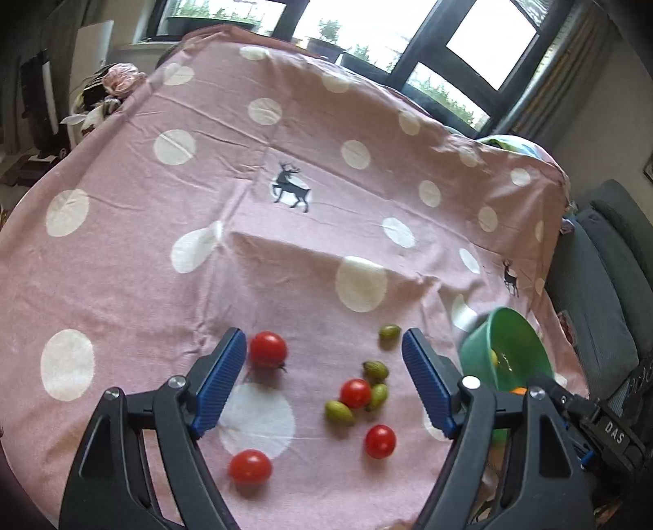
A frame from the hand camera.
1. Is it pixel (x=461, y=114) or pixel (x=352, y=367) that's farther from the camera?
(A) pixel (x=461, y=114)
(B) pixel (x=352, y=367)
A
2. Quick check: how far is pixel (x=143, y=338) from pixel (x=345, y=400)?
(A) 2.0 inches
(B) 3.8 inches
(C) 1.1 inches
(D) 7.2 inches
D
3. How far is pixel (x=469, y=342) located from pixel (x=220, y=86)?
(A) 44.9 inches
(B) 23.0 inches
B
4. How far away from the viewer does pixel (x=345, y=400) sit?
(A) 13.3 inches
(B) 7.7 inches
B
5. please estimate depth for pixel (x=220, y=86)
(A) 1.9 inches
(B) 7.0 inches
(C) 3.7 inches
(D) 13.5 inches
D
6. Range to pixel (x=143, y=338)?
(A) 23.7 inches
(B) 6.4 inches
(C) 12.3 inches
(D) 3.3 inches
B
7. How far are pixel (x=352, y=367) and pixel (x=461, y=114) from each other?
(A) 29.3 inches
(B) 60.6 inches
B
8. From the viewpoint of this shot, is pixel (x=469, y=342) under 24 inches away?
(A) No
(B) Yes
B
